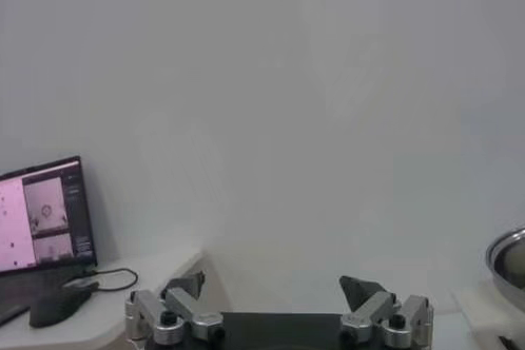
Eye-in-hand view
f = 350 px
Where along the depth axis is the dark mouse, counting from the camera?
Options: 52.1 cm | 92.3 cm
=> 52.1 cm
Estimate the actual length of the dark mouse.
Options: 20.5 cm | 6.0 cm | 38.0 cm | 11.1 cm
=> 11.1 cm
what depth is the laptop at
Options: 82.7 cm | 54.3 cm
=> 82.7 cm
